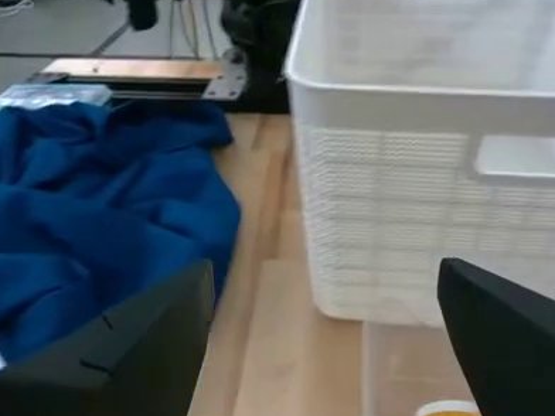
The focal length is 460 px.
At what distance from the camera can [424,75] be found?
584mm

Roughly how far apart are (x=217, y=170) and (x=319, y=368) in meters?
0.253

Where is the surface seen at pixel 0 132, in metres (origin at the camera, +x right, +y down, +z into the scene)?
(-0.292, -0.080, 0.484)

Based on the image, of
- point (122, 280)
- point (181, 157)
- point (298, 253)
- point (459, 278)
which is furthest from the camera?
point (181, 157)

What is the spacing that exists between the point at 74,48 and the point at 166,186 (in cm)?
334.8

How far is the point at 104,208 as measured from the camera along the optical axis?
0.406 m

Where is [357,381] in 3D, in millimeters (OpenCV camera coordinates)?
(59, 128, 339)

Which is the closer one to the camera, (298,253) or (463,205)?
(463,205)

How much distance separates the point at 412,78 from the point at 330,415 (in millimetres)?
435

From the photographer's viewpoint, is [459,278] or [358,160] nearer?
[459,278]

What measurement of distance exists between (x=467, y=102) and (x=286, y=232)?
26.4cm

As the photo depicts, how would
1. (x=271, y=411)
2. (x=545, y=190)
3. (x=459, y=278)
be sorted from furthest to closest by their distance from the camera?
1. (x=271, y=411)
2. (x=545, y=190)
3. (x=459, y=278)

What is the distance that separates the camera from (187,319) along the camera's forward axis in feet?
0.286

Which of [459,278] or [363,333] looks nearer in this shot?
[459,278]

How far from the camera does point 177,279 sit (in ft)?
0.306

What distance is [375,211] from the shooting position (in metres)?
0.289

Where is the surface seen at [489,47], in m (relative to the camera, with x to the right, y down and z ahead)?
(0.261, -0.198, 0.551)

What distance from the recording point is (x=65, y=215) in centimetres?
37.4

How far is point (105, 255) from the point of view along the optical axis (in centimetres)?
37.2

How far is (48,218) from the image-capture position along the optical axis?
14.43 inches

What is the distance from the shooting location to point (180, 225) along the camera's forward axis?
40.3 cm

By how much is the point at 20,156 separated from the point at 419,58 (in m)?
0.476

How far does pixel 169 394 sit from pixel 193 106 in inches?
22.54
